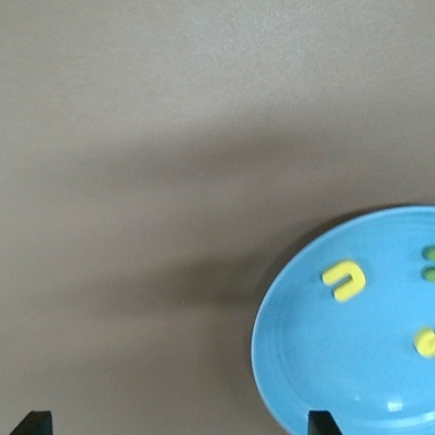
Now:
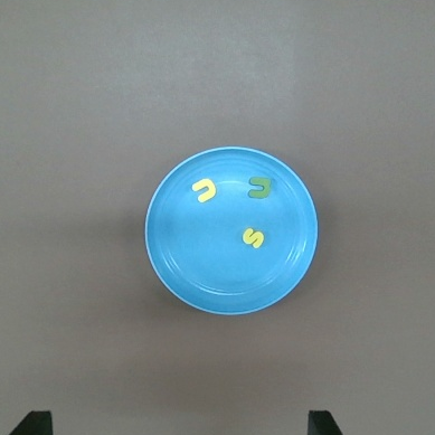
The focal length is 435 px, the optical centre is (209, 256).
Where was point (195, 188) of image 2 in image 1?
[327, 279]
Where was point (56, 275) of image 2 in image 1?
[119, 422]
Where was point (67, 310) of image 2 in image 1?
out of view
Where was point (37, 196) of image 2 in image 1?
[70, 317]
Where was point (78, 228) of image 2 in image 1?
[141, 356]
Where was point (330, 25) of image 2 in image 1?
out of view
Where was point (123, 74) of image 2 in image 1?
[178, 102]
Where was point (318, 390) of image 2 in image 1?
out of view
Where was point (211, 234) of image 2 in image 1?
[360, 345]
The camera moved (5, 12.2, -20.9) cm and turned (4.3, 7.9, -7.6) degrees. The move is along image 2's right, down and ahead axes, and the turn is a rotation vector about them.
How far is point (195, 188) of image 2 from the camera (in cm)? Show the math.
Match in image 1: (327, 279)
Lens distortion: small
With the camera's turn undone = (327, 279) rotated by (-4.3, -7.9, 7.6) degrees = (259, 322)
Disparity in y = 322 - 188 = 134 px
Pixels from centre = 322 - 256 = 66 px
Depth = (focal length * move down - pixels from centre * move ahead) / disparity = (435 * 12.2 - 66 * (-20.9)) / 134 = (5307 - (-1379.4)) / 134 = 6686.4 / 134 = 49.9 cm
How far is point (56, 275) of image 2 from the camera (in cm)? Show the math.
Match in image 1: (119, 422)
Lens distortion: small
With the camera's turn undone = (119, 422) rotated by (-4.3, -7.9, 7.6) degrees = (25, 450)
Disparity in y = 450 - 275 = 175 px
Pixels from centre = 450 - 256 = 194 px
Depth = (focal length * move down - pixels from centre * move ahead) / disparity = (435 * 12.2 - 194 * (-20.9)) / 175 = (5307 - (-4054.6)) / 175 = 9361.6 / 175 = 53.5 cm
